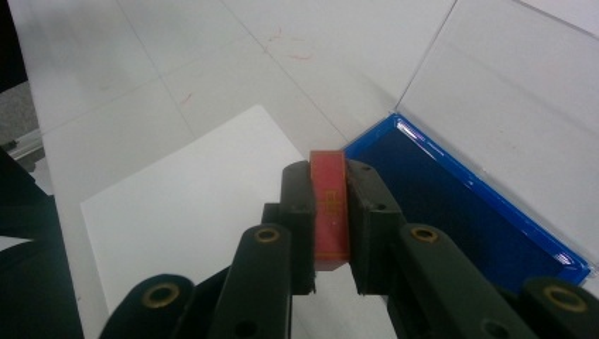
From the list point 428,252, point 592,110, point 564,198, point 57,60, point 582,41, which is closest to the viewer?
point 428,252

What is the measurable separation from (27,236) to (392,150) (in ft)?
1.040

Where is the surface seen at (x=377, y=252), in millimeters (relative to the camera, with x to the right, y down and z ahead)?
(19, 20, 75)

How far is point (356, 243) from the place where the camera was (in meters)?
0.081

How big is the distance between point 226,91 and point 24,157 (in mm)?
987

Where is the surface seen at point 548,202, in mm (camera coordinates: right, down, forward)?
(151, 20, 185)

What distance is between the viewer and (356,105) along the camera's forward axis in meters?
0.235

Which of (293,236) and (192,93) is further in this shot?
(192,93)

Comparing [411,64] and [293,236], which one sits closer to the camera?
[293,236]

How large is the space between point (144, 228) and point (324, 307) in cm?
12.6

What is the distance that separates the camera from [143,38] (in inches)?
11.78

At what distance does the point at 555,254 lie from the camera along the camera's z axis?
155 mm

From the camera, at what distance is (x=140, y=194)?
215 mm

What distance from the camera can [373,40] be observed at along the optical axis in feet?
0.880

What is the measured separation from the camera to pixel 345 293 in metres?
0.171

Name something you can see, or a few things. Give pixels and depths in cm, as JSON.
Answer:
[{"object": "stamp", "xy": [328, 205], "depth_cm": 9.1}]

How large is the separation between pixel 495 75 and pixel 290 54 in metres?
0.165

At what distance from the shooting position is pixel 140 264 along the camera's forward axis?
0.190 meters
